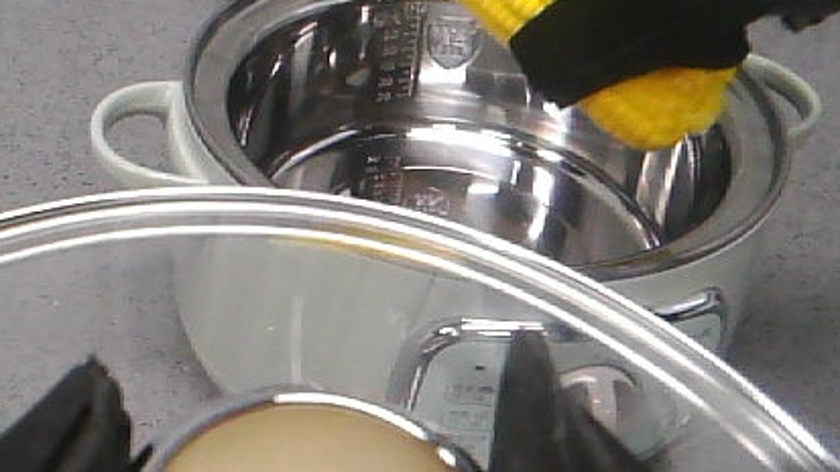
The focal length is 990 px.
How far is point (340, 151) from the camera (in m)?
0.496
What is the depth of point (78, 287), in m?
0.462
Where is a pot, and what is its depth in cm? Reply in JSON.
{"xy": [340, 80], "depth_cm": 48.6}
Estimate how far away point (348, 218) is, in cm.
19.7
